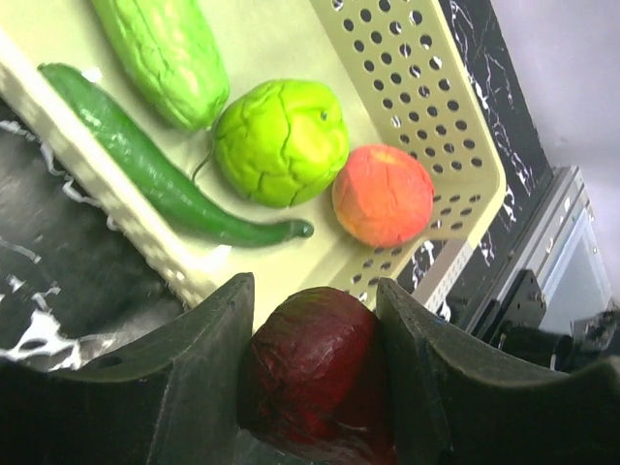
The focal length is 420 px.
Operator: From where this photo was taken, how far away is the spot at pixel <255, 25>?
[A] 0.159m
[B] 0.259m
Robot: B
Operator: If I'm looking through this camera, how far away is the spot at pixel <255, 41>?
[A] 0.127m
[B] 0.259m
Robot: B
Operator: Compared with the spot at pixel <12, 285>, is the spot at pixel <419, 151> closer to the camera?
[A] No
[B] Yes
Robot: A
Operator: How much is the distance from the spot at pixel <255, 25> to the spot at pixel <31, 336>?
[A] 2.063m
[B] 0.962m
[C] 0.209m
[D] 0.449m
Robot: C
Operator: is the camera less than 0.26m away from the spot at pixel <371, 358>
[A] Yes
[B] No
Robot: A
